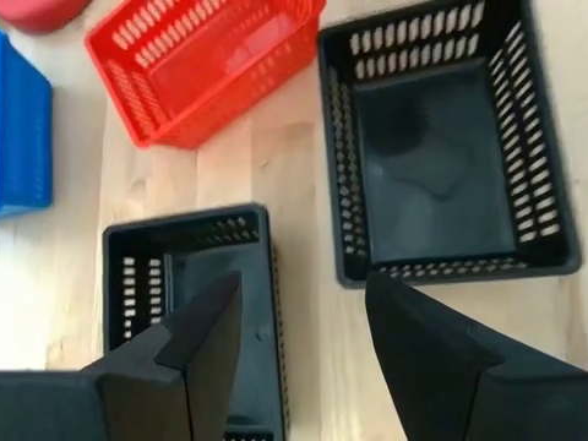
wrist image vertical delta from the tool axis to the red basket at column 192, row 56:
up: 2.9 in
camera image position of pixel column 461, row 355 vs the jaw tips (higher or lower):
lower
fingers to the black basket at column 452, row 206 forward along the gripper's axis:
5.2 in
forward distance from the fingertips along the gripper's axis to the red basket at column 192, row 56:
9.9 in
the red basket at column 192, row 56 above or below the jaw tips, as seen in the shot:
above
